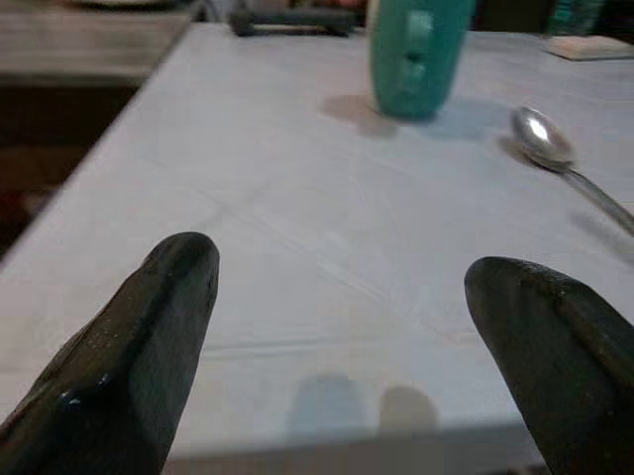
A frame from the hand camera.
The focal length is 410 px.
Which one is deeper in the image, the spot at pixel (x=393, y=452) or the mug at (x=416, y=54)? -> mug at (x=416, y=54)
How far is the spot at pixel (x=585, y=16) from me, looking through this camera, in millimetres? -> 731
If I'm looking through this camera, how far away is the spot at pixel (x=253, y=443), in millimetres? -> 122
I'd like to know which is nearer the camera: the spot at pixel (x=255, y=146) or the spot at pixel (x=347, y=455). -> spot at pixel (x=347, y=455)
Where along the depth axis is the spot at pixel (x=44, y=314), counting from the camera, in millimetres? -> 153
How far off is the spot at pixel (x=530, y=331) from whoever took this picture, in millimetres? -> 78
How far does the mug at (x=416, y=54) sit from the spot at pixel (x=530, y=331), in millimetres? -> 256
